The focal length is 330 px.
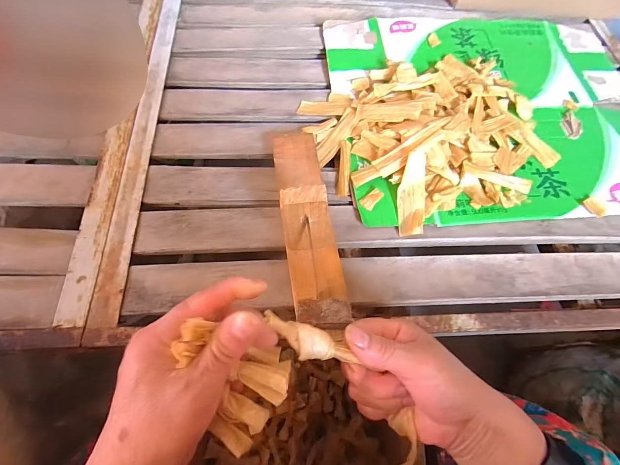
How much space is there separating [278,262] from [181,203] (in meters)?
0.155

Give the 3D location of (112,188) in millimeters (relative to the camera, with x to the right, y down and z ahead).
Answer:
(-260, -57, 428)

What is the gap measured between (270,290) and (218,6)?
1.829 feet

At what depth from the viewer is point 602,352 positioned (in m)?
0.584

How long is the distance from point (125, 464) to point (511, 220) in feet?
1.537

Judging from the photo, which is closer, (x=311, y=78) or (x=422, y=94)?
(x=422, y=94)

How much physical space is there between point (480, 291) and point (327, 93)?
1.188 feet

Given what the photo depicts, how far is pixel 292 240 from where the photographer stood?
35.0 cm

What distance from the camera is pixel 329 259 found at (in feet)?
1.221

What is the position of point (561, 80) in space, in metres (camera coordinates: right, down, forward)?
(0.431, -0.260, 0.559)

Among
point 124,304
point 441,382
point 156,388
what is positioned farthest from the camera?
point 124,304

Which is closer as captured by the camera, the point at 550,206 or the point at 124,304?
the point at 124,304

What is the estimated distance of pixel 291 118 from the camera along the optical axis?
502 millimetres

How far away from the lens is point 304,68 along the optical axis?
0.547 meters

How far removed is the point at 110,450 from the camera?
174mm

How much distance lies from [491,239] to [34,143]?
0.626m

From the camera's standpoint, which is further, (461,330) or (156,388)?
(461,330)

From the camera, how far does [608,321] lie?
385 millimetres

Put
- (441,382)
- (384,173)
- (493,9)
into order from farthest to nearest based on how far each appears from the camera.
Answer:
(493,9)
(384,173)
(441,382)

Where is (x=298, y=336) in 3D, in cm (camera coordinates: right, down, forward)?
(-0.7, 6.7, 21.1)

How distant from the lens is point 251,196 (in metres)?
0.430

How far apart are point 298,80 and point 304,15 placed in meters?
0.168

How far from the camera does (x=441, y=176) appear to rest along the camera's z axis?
0.435 meters
